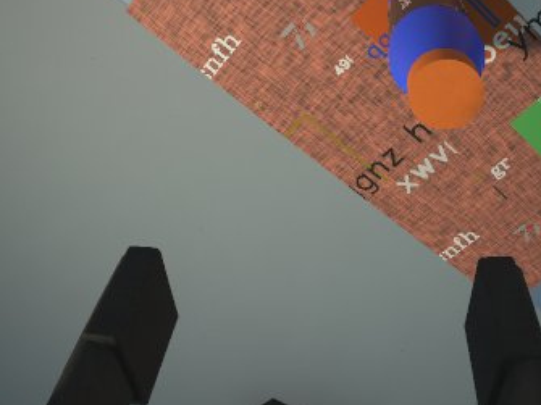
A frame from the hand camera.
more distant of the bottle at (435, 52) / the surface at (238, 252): The surface at (238, 252)
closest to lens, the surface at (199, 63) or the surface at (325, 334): The surface at (199, 63)
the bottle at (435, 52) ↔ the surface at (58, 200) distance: 4.2 feet
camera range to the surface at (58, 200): 4.3 feet
